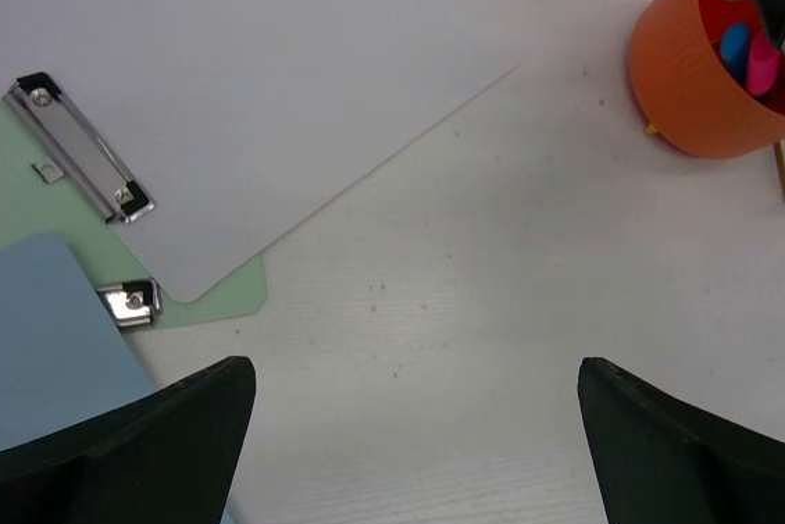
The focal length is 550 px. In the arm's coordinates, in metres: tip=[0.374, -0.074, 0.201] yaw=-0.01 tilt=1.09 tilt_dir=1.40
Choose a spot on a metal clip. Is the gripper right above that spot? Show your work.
Metal clip: at (131, 300)
Spot straight below the gripper: (334, 388)
Error right in the image ≈ -0.118 m
Error up in the image ≈ 0.049 m
Image right, in the arm's axes = (cos(yaw), sin(yaw)) = (cos(-0.01), sin(-0.01)) = (1.000, -0.010)
Image up, in the arm's axes = (-sin(yaw), cos(yaw)) = (0.010, 1.000)
Move = error right × image right + error up × image up = -0.118 × (1.000, -0.010) + 0.049 × (0.010, 1.000) = (-0.118, 0.050) m
Target = tip + move = (0.374, -0.074) + (-0.118, 0.050) = (0.256, -0.024) m
Length of the move = √((-0.118)² + 0.050²) = 0.128 m
Lined up (within 0.02 m)? 0.128 ≥ 0.02, so no
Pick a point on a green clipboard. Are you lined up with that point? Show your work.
Green clipboard: at (25, 206)
Spot straight below the gripper: (334, 388)
Error right in the image ≈ -0.179 m
Error up in the image ≈ 0.100 m
Image right, in the arm's axes = (cos(yaw), sin(yaw)) = (cos(-0.01), sin(-0.01)) = (1.000, -0.010)
Image up, in the arm's axes = (-sin(yaw), cos(yaw)) = (0.010, 1.000)
Move = error right × image right + error up × image up = -0.179 × (1.000, -0.010) + 0.100 × (0.010, 1.000) = (-0.178, 0.102) m
Target = tip + move = (0.374, -0.074) + (-0.178, 0.102) = (0.196, 0.028) m
Length of the move = √((-0.178)² + 0.102²) = 0.205 m
Lined up (within 0.02 m)? 0.205 ≥ 0.02, so no
